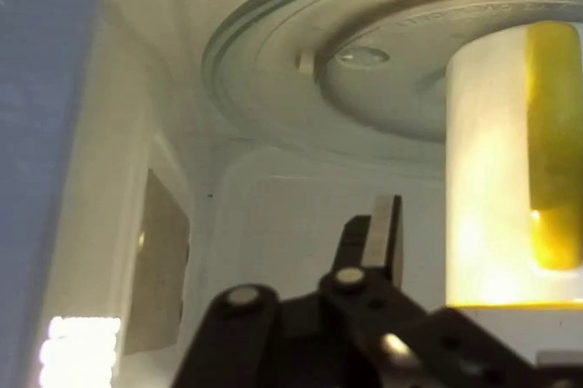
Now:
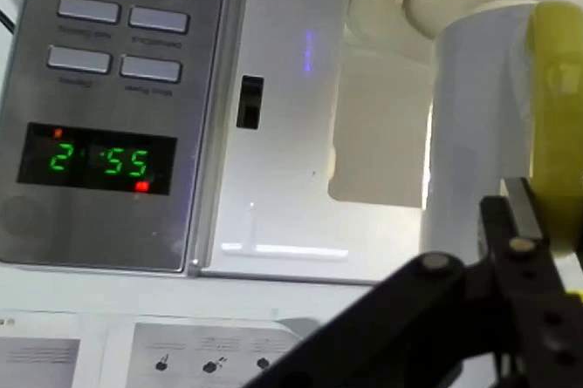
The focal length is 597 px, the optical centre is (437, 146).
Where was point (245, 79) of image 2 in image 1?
out of view
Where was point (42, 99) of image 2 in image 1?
out of view
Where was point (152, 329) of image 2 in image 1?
out of view
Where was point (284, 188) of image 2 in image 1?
out of view
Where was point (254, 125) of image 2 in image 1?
out of view
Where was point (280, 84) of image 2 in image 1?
out of view
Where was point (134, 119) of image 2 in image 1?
out of view
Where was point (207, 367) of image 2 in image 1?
out of view
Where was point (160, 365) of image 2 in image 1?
out of view
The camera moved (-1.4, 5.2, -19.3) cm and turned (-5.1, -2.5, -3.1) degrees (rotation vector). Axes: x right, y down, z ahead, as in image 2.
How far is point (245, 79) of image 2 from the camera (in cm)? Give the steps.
In image 1: out of view, so can't triangulate
Estimated depth ≈ 28.6 cm
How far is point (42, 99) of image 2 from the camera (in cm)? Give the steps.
In image 1: out of view, so can't triangulate
Estimated depth ≈ 23.9 cm
